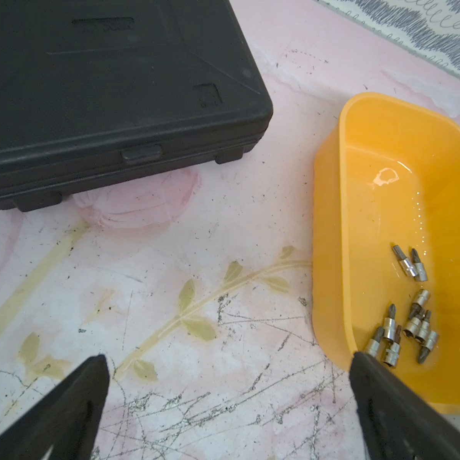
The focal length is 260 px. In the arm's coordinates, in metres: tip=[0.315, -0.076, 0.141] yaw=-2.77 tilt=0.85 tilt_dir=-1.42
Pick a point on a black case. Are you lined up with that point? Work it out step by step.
Black case: at (81, 87)
Where the gripper would land, going straight down: (192, 346)
Error right in the picture ≈ -0.090 m
Error up in the picture ≈ 0.156 m
Picture right, in the arm's axes = (cos(yaw), sin(yaw)) = (cos(-2.77), sin(-2.77)) = (-0.932, -0.363)
Picture up, in the arm's axes = (-sin(yaw), cos(yaw)) = (0.363, -0.932)
Move = error right × picture right + error up × picture up = -0.090 × (-0.932, -0.363) + 0.156 × (0.363, -0.932) = (0.141, -0.113) m
Goal = tip + move = (0.315, -0.076) + (0.141, -0.113) = (0.456, -0.189) m
Distance to move = √(0.141² + (-0.113)²) = 0.181 m
Lined up (within 0.02 m)? 0.181 ≥ 0.02, so no
